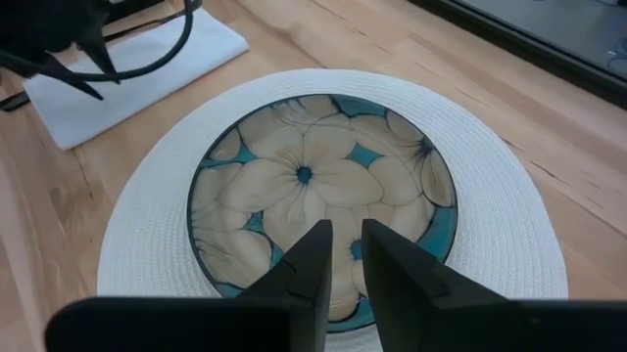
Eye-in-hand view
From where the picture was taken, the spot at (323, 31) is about 417 millimeters away.
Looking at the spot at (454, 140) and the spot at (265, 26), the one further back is the spot at (265, 26).
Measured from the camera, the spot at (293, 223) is 261 millimeters away.
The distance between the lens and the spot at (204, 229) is 246 millimeters.
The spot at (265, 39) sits 413 millimeters from the camera.
